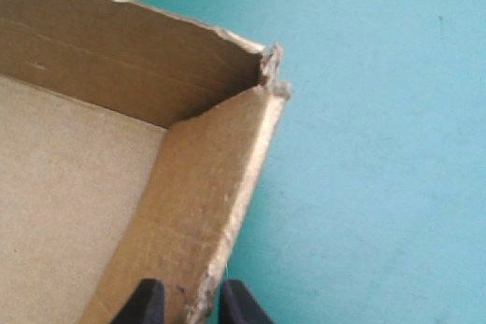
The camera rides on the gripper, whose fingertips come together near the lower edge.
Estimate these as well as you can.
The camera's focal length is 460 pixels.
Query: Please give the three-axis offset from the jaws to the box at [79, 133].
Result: 54 mm to the left; 20 mm up; 118 mm forward
